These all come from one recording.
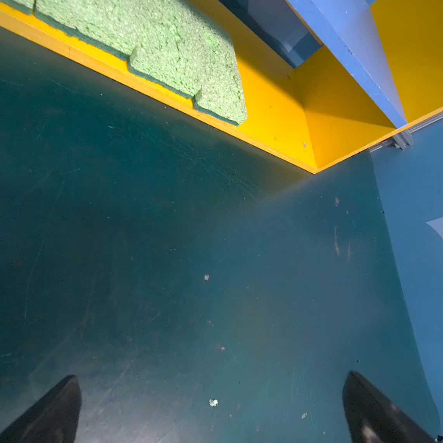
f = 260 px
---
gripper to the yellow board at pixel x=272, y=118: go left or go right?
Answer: Right
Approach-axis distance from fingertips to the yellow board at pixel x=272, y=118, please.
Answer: 0.350 m
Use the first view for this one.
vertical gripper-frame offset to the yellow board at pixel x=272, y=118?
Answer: 0.057 m up
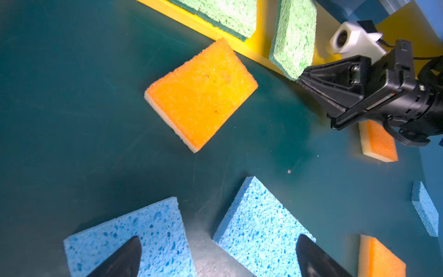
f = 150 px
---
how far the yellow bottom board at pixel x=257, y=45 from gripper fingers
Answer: 0.229 m
